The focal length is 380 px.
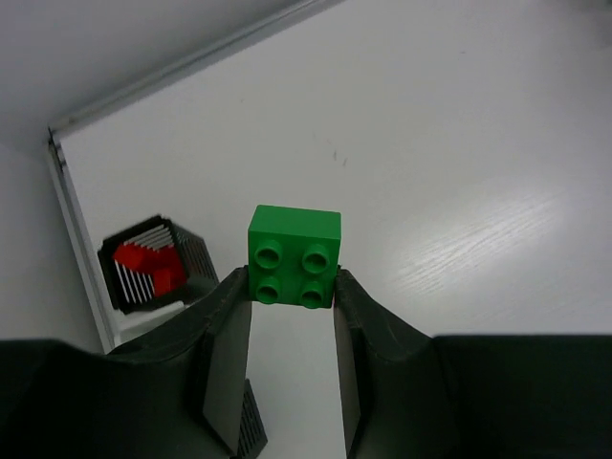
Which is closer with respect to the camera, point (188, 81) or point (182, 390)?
point (182, 390)

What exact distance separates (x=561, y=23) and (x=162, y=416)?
2.124 feet

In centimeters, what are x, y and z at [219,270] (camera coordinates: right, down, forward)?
(-11.5, 5.1, 47.6)

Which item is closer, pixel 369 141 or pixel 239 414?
pixel 239 414

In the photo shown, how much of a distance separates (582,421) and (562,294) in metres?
0.478

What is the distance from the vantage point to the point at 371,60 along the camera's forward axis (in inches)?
20.43

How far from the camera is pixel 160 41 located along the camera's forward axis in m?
0.528

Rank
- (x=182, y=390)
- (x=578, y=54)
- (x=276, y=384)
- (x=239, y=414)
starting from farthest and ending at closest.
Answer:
(x=578, y=54) > (x=276, y=384) > (x=239, y=414) > (x=182, y=390)

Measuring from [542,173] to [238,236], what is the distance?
386 mm

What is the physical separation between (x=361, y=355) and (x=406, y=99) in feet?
1.592

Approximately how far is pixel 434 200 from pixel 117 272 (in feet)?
1.226

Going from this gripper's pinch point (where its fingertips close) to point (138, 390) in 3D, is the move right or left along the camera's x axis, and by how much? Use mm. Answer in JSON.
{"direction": "left", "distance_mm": 16}

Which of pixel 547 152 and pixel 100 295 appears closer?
pixel 547 152

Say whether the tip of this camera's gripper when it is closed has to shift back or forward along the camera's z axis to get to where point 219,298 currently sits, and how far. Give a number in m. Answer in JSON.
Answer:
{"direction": "back", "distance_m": 0.041}

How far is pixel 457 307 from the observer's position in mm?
433

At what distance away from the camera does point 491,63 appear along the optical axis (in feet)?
1.631

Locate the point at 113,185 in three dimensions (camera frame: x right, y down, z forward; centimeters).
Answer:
(-27.5, -6.3, 52.2)

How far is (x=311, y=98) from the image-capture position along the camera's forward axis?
20.34 inches

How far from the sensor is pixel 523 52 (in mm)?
496

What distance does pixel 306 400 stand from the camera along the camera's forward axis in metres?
0.429

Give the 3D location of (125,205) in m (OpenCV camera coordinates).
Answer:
(-0.253, -0.034, 0.513)

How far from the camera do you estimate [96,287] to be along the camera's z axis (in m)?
0.512

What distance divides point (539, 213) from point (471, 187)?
0.083 m

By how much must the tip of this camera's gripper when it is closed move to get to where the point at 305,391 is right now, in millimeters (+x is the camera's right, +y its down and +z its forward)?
(2, 168, 282)

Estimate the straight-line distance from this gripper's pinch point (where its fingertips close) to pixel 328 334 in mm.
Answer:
314

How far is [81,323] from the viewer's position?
1.731 ft

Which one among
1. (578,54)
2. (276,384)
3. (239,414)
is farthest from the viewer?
(578,54)
